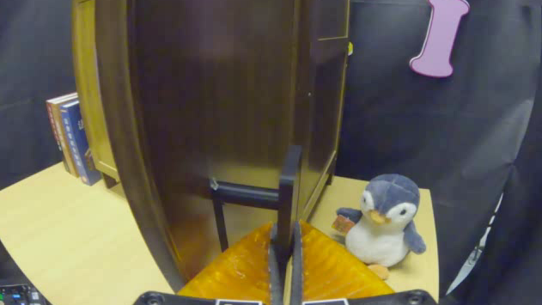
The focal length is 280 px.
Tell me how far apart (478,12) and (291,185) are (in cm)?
89.1

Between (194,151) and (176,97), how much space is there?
32 millimetres

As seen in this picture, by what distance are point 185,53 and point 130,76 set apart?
0.113 ft

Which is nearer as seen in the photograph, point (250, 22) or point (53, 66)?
point (250, 22)

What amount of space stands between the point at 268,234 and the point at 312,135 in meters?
0.274

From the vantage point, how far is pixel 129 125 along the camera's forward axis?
85mm

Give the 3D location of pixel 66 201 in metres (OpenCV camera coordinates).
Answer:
(-0.558, 0.175, 0.590)

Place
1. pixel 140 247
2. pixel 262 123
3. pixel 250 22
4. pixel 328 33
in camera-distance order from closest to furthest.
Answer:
pixel 250 22
pixel 262 123
pixel 328 33
pixel 140 247

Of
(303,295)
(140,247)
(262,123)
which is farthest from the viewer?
(140,247)

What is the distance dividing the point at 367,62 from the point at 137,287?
83.2 centimetres

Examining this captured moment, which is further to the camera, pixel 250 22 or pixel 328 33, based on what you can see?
pixel 328 33

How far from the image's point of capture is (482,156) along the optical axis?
727 mm

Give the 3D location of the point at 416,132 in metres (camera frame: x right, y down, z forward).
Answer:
(0.457, -0.059, 0.778)

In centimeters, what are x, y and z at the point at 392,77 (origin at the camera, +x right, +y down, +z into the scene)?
(35.6, -24.1, 71.9)

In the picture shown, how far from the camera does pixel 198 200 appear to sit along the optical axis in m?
0.135

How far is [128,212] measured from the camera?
1.950 feet

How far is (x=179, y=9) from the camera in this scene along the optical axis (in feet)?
0.300

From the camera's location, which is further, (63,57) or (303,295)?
(63,57)

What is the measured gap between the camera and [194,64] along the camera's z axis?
113 millimetres

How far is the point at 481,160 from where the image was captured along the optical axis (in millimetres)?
732

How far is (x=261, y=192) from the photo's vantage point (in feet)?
0.446

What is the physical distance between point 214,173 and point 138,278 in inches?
16.84

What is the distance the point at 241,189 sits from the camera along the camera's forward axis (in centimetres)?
14.3
